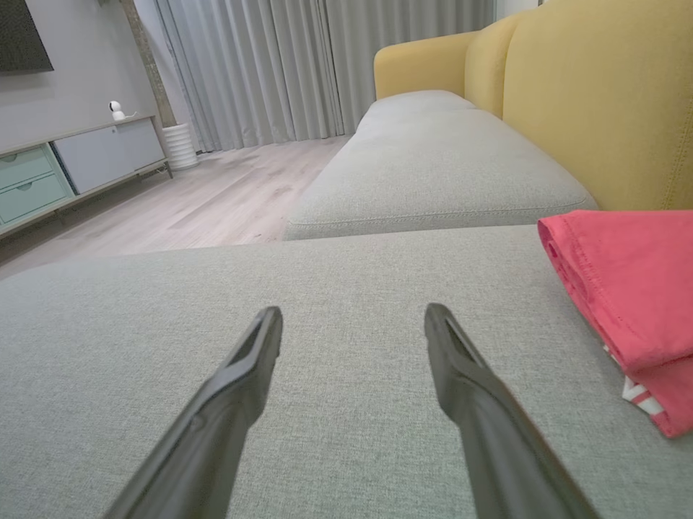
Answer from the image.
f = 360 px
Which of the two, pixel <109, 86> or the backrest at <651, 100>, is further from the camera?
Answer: pixel <109, 86>
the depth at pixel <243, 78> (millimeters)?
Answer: 3623 mm
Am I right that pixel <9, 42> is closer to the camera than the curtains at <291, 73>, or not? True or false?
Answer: true
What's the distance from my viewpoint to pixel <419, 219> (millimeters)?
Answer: 592 mm
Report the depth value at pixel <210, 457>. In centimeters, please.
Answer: 5.9 cm
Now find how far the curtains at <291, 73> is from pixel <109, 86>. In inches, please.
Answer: 61.2 in
